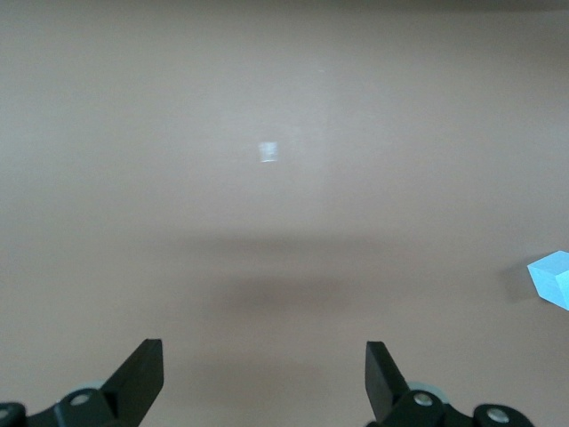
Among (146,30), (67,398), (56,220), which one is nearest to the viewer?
(67,398)

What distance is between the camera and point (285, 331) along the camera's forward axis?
22.59 inches

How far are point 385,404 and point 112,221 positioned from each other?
1.752ft

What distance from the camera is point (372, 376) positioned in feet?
0.45

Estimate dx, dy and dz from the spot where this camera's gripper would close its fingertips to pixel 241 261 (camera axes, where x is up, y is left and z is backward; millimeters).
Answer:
(-10, 64, -393)

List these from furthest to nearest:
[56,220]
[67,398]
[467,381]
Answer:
1. [467,381]
2. [56,220]
3. [67,398]

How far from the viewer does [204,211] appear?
54.6 cm

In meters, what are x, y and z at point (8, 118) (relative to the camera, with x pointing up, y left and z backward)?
(0.151, 0.428, -0.525)

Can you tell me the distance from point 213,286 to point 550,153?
574 mm

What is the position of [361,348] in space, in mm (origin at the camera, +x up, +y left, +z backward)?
(-220, -125, -578)

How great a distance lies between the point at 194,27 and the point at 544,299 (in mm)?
707

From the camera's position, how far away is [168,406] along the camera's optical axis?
592mm

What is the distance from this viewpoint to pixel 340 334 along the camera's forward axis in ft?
1.89

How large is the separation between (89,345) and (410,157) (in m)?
0.61

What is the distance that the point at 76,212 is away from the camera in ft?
1.79

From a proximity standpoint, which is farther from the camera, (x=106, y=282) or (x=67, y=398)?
(x=106, y=282)

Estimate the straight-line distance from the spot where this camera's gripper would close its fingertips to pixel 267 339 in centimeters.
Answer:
43.6

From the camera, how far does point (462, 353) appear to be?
58.0 cm

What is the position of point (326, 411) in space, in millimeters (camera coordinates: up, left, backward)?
(-337, -68, -594)

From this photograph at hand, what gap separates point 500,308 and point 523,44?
41.4 centimetres

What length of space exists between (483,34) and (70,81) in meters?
0.62

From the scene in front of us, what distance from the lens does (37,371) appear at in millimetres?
582

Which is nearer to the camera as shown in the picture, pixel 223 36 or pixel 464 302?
pixel 223 36

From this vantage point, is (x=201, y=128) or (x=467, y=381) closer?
(x=201, y=128)

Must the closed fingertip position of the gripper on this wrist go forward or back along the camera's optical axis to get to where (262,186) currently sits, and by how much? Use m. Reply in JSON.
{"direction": "forward", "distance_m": 0.377}

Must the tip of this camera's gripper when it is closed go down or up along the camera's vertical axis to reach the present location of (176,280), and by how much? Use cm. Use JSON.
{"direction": "down", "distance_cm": 4.1}

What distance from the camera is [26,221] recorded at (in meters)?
0.55
